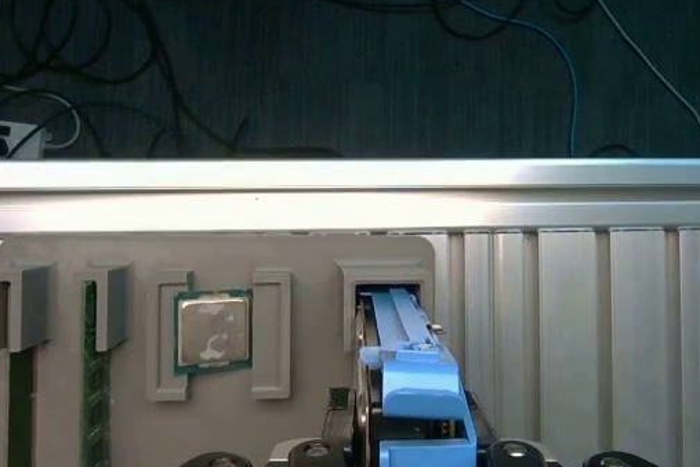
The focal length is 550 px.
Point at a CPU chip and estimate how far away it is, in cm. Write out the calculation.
Location: (213, 318)
Edge pixels: (212, 292), (212, 369)
Apparent size = 369 - 292 = 77 px
Real size ≈ 3.5 cm
Depth = focal length · real size / apparent size = 550 · 3.5 / 77 = 25.0 cm
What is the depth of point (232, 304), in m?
0.25
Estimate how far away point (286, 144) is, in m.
1.10
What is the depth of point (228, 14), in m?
1.10
